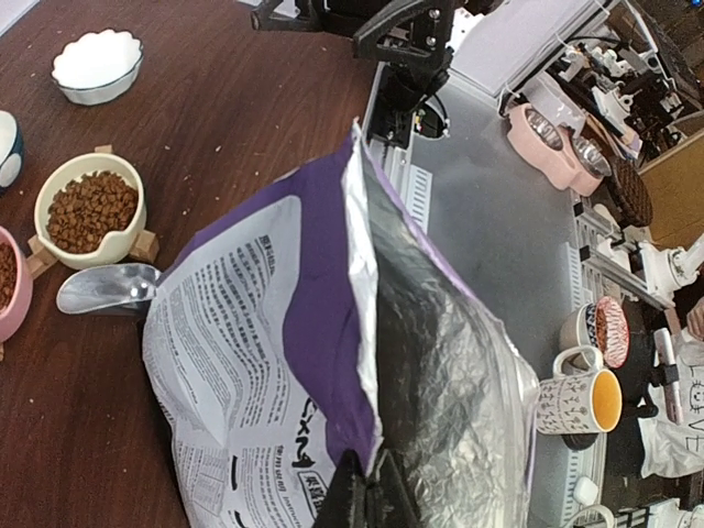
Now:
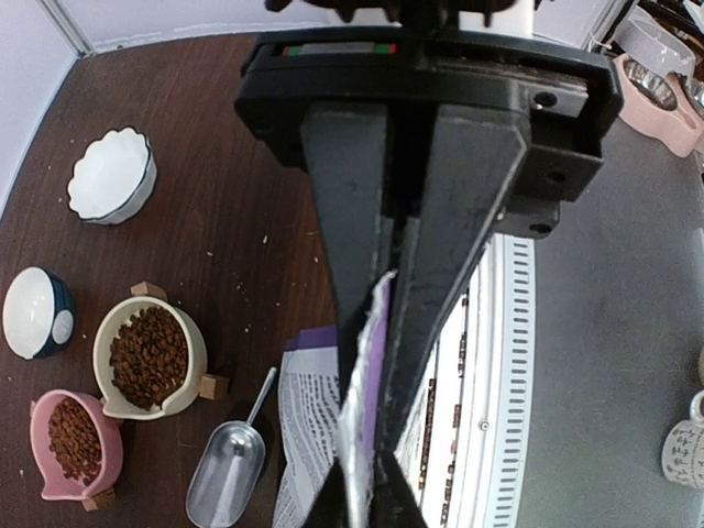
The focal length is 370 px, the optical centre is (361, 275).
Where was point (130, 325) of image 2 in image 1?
[80, 181]
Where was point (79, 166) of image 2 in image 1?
[70, 47]
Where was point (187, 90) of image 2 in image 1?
[178, 26]
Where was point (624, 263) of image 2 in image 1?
[499, 244]
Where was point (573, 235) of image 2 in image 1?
[460, 213]
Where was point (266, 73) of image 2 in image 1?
moved
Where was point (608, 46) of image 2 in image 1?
[517, 95]
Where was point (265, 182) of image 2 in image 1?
[228, 108]
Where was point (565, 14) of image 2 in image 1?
[490, 63]
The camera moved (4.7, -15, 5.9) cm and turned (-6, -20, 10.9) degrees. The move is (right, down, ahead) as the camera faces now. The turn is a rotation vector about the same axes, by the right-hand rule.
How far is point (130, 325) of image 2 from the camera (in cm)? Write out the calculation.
Match in image 1: (80, 181)
Lens distortion: too large to triangulate
Estimated depth ~ 35.8 cm
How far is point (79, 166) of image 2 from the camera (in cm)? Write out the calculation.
Match in image 1: (70, 47)
Lens distortion: too large to triangulate
Estimated depth ~ 39.4 cm
